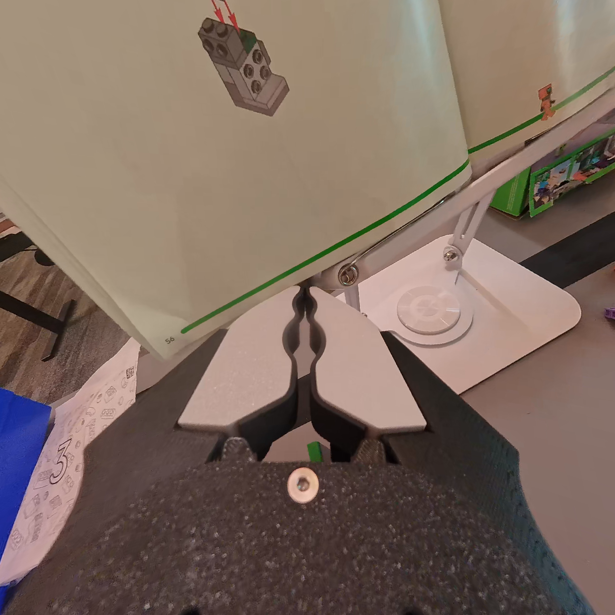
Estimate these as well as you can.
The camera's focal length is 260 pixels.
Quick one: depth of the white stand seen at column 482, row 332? Approximately 25.5 centimeters
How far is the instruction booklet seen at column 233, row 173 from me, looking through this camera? Approximately 10.1 centimeters
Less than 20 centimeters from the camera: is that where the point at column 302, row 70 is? Yes
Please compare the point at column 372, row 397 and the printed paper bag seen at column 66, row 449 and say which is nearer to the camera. The point at column 372, row 397
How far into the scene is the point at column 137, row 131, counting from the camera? Approximately 9.1 centimeters
